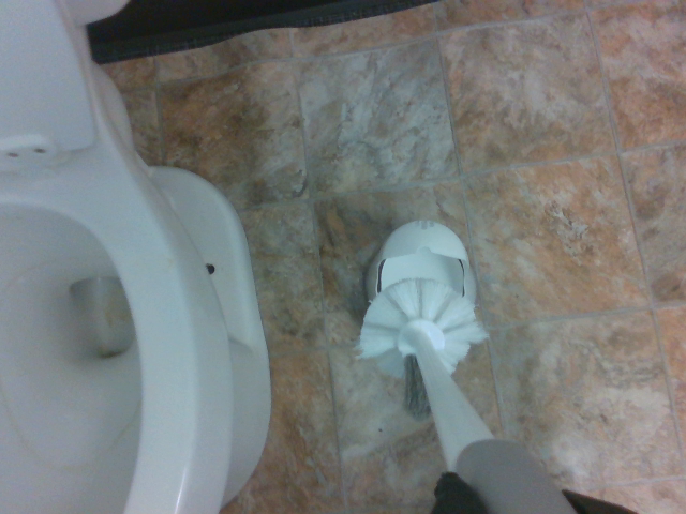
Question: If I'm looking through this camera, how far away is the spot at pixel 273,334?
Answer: 81.5 cm

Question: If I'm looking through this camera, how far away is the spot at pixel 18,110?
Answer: 39.7 cm

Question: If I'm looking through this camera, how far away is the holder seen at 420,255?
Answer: 64.6 cm

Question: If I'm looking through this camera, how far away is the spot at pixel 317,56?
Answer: 87.8 cm

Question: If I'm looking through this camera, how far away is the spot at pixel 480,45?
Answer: 85.3 cm

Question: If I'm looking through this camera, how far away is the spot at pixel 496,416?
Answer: 76.7 cm

